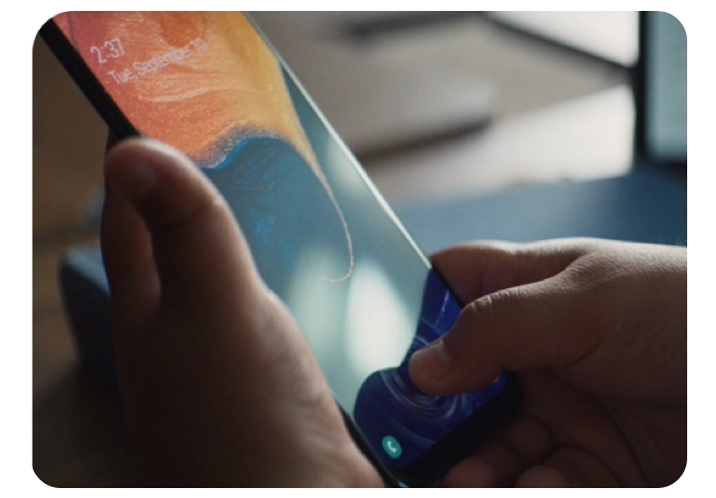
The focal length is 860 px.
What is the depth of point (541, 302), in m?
0.213
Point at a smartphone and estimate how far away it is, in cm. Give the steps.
Pixel: (295, 219)
Edge pixels: (132, 12), (470, 449)
Size in pixels = √((470 − 132)² + (449 − 12)²) = 552 px
Actual size ≈ 13.5 cm
Depth = focal length × actual size / size in pixels = 860 × 13.5 / 552 = 21.0 cm
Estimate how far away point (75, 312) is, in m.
0.217
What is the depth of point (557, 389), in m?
0.233
